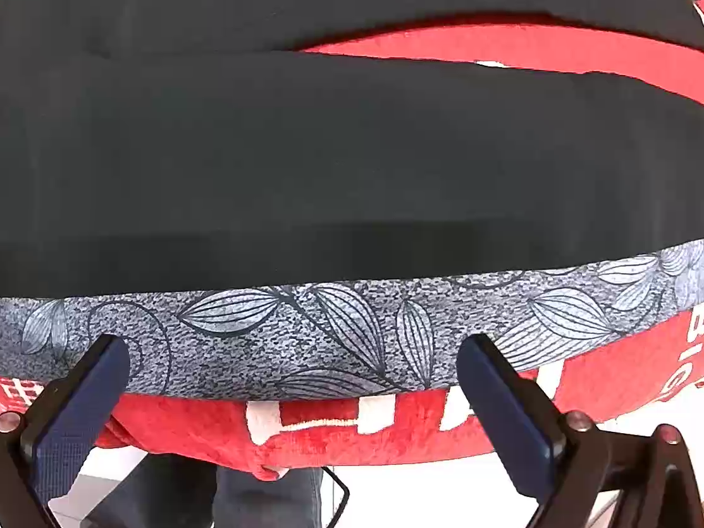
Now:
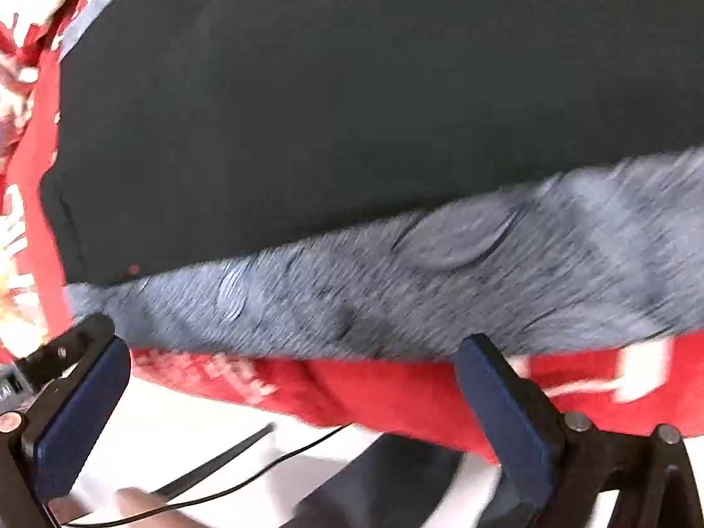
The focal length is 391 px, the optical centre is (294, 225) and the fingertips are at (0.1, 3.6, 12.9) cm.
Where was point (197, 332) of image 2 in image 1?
[0, 358]
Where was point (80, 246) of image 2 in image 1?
out of view
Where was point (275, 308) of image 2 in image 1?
[76, 346]
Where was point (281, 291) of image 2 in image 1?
[82, 333]
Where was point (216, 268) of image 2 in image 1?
[24, 304]
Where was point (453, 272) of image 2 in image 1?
[226, 336]
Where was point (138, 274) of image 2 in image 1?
out of view
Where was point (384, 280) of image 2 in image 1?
[171, 335]
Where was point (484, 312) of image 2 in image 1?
[250, 366]
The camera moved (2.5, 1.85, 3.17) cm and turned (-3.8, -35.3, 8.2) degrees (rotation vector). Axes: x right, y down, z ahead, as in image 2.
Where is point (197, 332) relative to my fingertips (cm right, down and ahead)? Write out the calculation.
Same point in image 1: (0, 358)
Lens distortion: too large to triangulate
Depth by eye: about 19.2 cm
Right of the camera: about -5.0 cm
Down from the camera: about 5.5 cm
From the fingertips = (right, down, depth) - fingertips = (-5.0, 5.5, 19.2) - (0.1, 3.6, 12.9) = (-5.1, 1.9, 6.3) cm
Is that point where the fingertips would close? no
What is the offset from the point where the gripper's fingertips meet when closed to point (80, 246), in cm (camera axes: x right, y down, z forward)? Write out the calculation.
Same point in image 1: out of view, so can't triangulate
Depth by eye: about 26.3 cm
Right of the camera: about -16.1 cm
Down from the camera: about 1.6 cm
From the fingertips = (right, down, depth) - fingertips = (-16.1, 1.6, 26.3) - (0.1, 3.6, 12.9) = (-16.2, -2.0, 13.4) cm
Is that point where the fingertips would close? no
